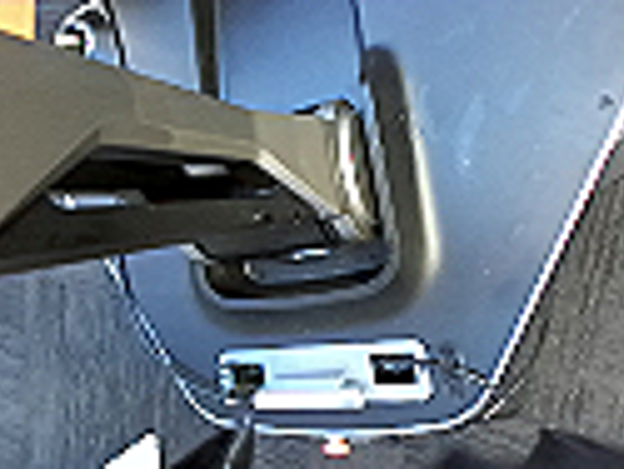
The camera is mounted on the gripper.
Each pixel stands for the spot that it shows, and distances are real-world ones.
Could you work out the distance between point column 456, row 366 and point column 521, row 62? Around 26.3 centimetres, point to point.
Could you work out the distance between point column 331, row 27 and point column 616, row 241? Around 46.1 centimetres, point to point.
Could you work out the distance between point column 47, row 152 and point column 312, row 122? Around 20.8 centimetres, point to point.
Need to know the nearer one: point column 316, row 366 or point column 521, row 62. The closer one is point column 521, row 62.
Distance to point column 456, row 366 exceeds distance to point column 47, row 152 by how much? It's 23.3 centimetres deeper.
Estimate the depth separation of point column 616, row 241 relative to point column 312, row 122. Looks like 24.9 centimetres.
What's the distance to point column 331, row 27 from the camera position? About 45.7 centimetres.
